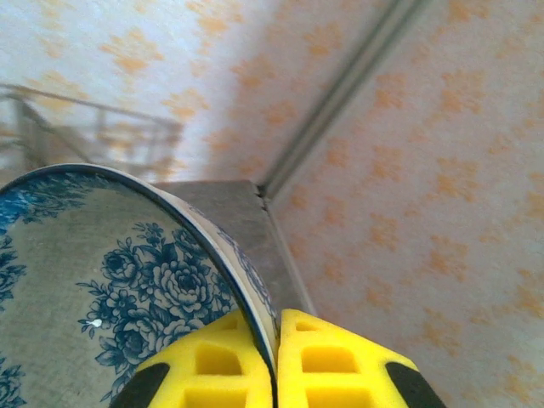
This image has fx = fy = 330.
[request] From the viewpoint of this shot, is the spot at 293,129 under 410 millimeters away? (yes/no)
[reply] no
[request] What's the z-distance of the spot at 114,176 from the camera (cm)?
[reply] approx. 8.2 centimeters
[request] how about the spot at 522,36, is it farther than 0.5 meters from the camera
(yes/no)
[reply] no
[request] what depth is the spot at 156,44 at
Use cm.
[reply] approx. 34.3 centimeters
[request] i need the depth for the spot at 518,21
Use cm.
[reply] approx. 31.2 centimeters
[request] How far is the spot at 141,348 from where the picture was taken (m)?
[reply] approx. 0.130 meters
